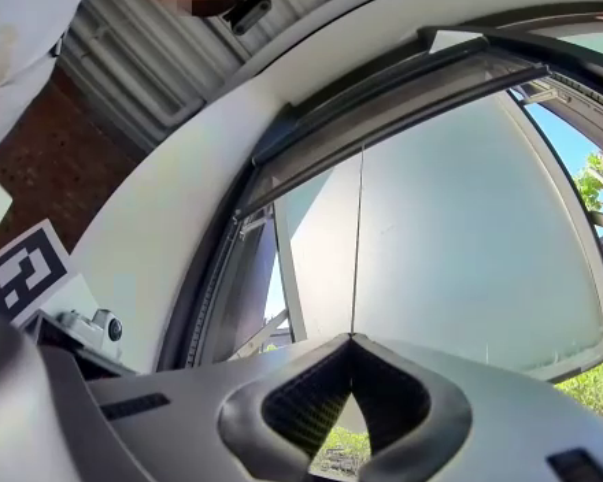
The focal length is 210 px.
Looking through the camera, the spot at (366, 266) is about 50.4 centimeters away.
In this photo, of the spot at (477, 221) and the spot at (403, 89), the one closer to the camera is the spot at (477, 221).
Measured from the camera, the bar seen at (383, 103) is 47.1 centimeters away.
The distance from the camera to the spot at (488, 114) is 34.3 centimeters.
